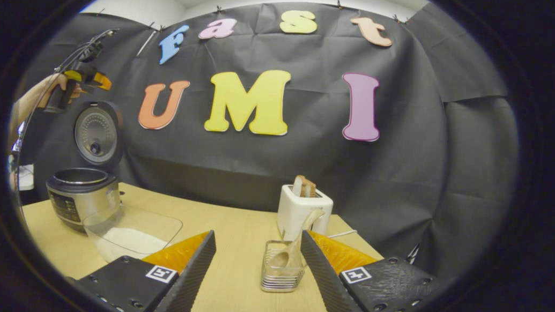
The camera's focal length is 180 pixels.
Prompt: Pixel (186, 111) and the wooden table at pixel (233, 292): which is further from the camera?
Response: Pixel (186, 111) is further.

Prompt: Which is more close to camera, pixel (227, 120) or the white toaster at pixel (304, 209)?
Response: That's the white toaster at pixel (304, 209).

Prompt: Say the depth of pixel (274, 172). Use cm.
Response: I'd estimate 68.3 cm.

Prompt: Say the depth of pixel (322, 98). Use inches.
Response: 25.6 in, roughly.

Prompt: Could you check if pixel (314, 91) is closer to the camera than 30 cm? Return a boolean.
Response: false

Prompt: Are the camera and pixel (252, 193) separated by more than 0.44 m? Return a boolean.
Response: true

